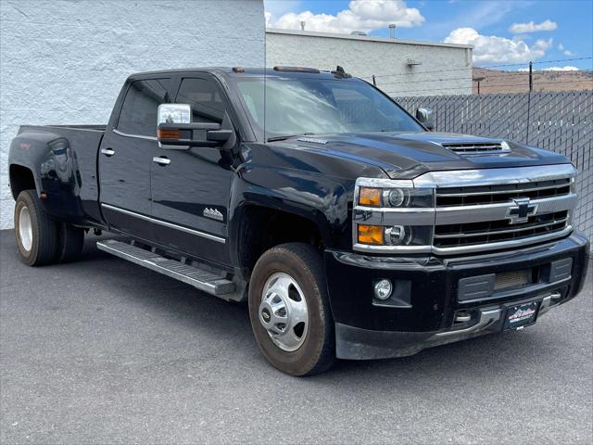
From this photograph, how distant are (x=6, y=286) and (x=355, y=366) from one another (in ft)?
13.3

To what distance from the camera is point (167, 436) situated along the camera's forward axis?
12.3 ft

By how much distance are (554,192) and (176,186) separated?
9.16ft

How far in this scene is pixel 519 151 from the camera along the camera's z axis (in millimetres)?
4680

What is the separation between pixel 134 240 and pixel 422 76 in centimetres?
1994

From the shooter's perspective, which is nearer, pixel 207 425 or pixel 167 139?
pixel 207 425

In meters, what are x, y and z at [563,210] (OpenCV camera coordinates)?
(1.79, -0.08, 4.70)

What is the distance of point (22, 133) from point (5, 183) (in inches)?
119

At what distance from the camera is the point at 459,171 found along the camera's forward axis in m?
4.05

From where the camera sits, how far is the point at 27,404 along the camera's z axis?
419cm

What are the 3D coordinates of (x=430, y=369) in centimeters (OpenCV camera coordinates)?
(90, 99, 474)

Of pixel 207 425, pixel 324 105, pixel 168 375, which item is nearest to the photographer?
pixel 207 425

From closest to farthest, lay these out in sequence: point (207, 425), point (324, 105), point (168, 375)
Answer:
point (207, 425), point (168, 375), point (324, 105)

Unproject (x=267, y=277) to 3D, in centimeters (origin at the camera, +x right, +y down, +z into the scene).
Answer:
(-19, 36, 466)

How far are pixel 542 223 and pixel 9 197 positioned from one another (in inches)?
347

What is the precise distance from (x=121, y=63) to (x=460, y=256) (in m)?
8.94

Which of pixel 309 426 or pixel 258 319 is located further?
pixel 258 319

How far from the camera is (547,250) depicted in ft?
14.7

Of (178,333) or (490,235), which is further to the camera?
(178,333)

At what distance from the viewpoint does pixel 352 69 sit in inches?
854

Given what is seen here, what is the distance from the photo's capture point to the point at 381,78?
73.6ft

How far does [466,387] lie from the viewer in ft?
14.5

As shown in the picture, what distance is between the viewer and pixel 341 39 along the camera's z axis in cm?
2112
